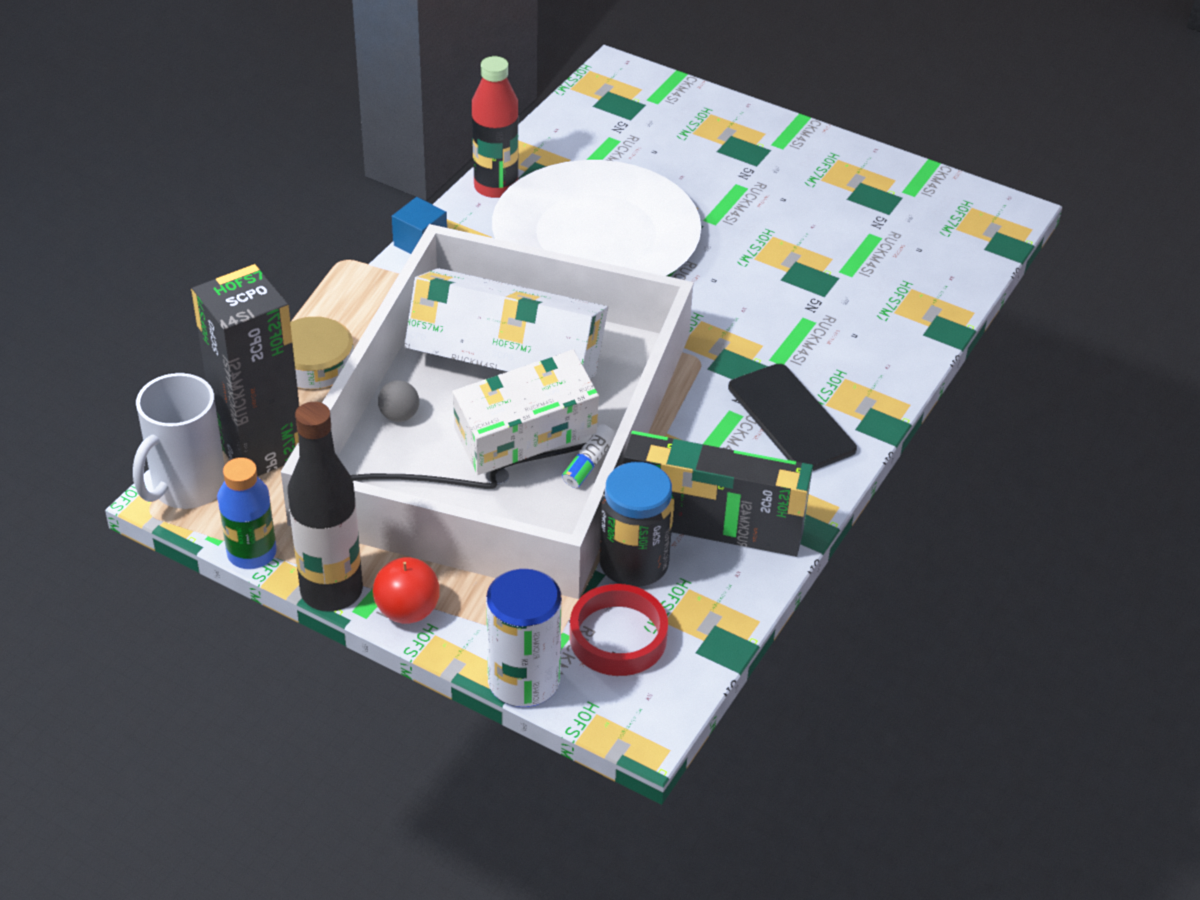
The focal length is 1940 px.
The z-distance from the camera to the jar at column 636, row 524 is 5.9 feet.
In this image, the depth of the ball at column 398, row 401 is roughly 6.5 feet.
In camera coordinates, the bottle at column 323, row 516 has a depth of 5.7 feet.
